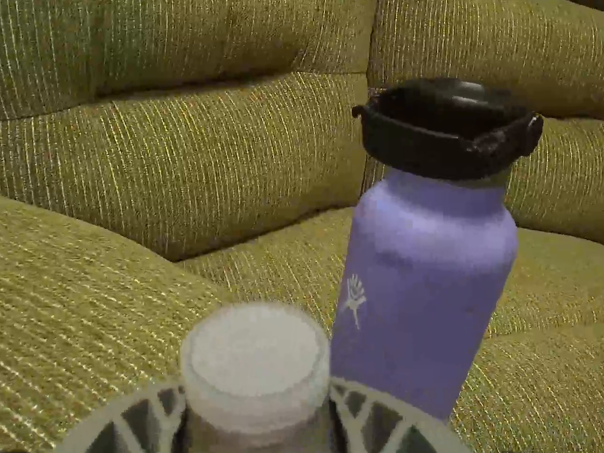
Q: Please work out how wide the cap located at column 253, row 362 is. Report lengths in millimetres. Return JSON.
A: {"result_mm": 32}
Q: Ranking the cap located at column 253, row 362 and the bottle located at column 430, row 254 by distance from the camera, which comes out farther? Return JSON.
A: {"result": "bottle"}
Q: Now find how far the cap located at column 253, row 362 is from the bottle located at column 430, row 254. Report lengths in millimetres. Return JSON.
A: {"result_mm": 104}
